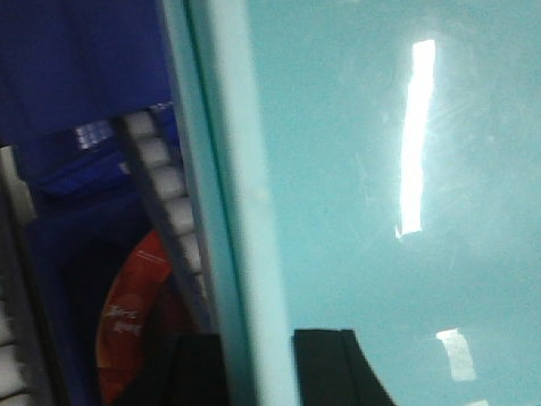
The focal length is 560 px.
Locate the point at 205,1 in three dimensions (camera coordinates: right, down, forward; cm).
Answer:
(-1.0, -3.0, 8.5)

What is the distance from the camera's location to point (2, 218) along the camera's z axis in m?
0.501

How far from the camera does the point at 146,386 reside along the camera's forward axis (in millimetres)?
92

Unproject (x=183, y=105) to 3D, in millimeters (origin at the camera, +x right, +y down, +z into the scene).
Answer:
(-15, -17, 98)

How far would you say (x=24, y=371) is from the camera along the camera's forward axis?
39.3 cm

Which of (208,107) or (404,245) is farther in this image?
(404,245)

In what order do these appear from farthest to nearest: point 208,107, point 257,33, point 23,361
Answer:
point 23,361
point 257,33
point 208,107

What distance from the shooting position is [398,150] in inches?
8.06

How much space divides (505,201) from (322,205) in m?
0.070

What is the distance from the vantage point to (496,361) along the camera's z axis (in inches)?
9.00

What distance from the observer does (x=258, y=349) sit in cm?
7.7

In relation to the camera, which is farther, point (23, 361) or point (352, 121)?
point (23, 361)

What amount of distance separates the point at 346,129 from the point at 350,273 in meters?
0.056

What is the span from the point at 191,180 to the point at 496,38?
0.495ft

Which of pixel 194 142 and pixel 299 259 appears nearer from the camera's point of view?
pixel 194 142

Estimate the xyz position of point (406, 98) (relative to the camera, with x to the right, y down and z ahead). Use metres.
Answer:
(0.048, -0.037, 0.200)

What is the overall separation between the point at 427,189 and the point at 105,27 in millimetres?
344

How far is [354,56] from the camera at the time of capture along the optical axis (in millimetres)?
194

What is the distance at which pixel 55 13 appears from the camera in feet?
1.428

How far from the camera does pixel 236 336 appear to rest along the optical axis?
0.081 meters

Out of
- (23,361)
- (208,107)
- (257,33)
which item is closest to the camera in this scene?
(208,107)

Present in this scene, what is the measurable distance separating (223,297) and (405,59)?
0.440ft

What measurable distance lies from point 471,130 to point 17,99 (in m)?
0.415
